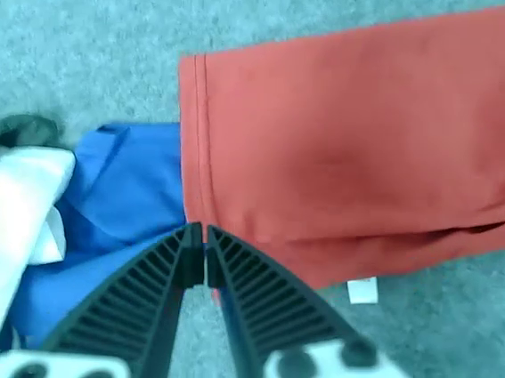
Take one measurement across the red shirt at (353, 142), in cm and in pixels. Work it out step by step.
Physical size ~ 15.2 cm
Endpoints: (337, 33), (374, 275)
Size in pixels = sqrt((374 - 337)**2 + (275 - 33)**2) = 245 px
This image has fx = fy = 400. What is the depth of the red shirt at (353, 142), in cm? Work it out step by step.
Distance = focal length * physical size / size in pixels = 400 * 15.2 / 245 = 24.8 cm
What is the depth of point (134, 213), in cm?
25.4
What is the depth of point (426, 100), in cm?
23.7
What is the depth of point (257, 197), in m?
0.235
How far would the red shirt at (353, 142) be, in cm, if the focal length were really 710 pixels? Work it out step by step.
Distance = focal length * physical size / size in pixels = 710 * 15.2 / 245 = 44.0 cm
